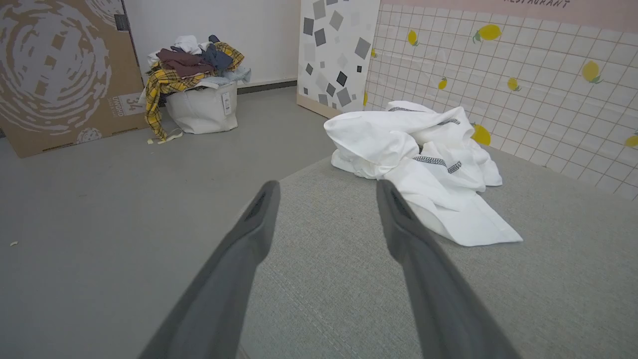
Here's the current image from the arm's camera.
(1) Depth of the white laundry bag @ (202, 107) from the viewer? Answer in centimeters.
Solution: 119.1 centimeters
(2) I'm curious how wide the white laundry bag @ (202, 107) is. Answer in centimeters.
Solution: 33.2 centimeters
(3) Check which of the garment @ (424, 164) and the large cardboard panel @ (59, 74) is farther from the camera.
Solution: the large cardboard panel
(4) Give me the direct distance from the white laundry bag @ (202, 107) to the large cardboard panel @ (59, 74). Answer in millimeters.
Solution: 567 millimeters
